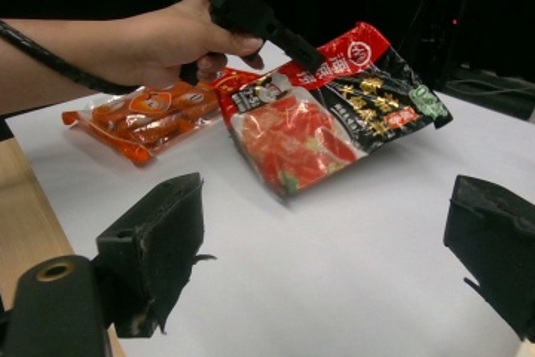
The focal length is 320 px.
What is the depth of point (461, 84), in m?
1.89
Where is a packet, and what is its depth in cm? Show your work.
Pixel: (309, 121)
Edge pixels: (242, 151), (411, 69)
Span in pixels = √((411 - 242)² + (151 - 69)²) = 188 px
True span ≈ 19.7 cm
Depth = focal length · true span / span in pixels = 320 · 19.7 / 188 = 33.5 cm
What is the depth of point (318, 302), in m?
0.24
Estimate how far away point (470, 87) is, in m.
1.85
